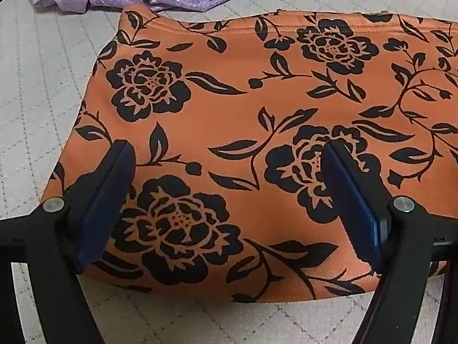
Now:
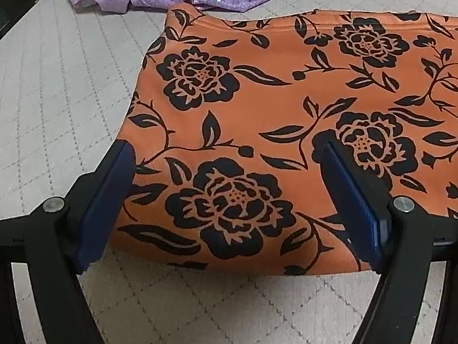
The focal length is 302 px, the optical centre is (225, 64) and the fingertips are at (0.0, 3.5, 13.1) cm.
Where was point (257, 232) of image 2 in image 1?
[201, 259]
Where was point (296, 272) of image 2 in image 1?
[245, 300]
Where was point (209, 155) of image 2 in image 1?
[155, 172]
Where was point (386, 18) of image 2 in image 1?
[354, 20]
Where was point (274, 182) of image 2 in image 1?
[222, 204]
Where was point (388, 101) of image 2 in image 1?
[353, 113]
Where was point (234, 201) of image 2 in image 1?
[177, 224]
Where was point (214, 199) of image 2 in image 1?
[156, 221]
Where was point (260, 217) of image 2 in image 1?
[204, 243]
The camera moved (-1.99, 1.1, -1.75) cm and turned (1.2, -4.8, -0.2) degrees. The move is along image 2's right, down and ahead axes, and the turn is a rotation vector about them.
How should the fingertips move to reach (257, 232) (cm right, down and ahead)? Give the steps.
Same point in image 1: (201, 259)
Lens distortion: too large to triangulate
Estimated depth ≈ 15.1 cm
Right of the camera ≈ 1.8 cm
Down from the camera ≈ 9.4 cm
Offset = (right, down, depth) - fingertips = (1.8, 9.4, 15.1) - (0.0, 3.5, 13.1) = (1.8, 5.9, 2.0) cm
Between the fingers? no
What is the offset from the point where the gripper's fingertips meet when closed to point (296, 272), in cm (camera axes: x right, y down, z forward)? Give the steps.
Same point in image 1: (245, 300)
Lens distortion: too large to triangulate
Estimated depth ≈ 13.8 cm
Right of the camera ≈ 4.0 cm
Down from the camera ≈ 11.7 cm
Offset = (right, down, depth) - fingertips = (4.0, 11.7, 13.8) - (0.0, 3.5, 13.1) = (4.0, 8.2, 0.7) cm
Between the fingers? no
